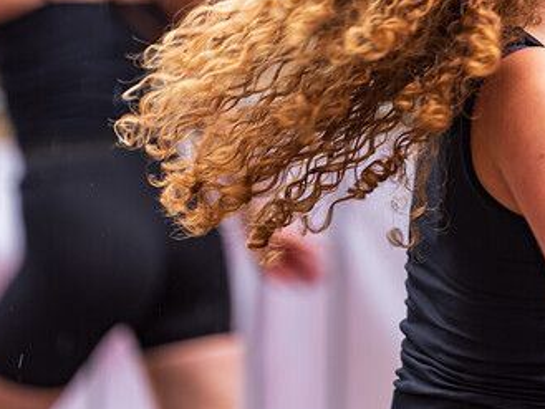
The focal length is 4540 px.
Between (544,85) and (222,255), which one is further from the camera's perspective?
(222,255)

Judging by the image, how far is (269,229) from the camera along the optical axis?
18.6 ft

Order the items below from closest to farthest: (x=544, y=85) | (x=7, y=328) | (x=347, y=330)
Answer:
(x=544, y=85), (x=7, y=328), (x=347, y=330)

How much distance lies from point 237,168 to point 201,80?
4.6 inches

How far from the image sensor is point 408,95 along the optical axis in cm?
523

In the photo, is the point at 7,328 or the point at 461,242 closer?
the point at 461,242

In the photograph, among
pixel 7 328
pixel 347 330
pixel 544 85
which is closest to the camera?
pixel 544 85

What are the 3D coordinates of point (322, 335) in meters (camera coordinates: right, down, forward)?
(0.13, 0.35, 12.13)

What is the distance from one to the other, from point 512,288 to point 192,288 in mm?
3723

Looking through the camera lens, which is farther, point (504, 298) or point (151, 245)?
point (151, 245)

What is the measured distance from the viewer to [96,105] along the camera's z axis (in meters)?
8.98

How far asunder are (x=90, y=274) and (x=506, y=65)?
3646 millimetres

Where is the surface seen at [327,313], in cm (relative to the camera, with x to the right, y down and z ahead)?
(15, 29, 1209)

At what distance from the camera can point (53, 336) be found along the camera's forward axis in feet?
28.9

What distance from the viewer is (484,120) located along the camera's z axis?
5301 millimetres

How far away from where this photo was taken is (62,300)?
8838 mm

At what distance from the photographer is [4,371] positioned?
8.68m

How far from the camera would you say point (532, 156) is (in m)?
5.14

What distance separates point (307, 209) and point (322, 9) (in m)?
0.47

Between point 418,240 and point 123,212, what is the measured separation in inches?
131

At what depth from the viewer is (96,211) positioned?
29.3ft

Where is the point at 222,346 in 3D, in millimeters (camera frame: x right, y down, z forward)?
(-99, 284, 9052)

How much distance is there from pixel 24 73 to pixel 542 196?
399 cm
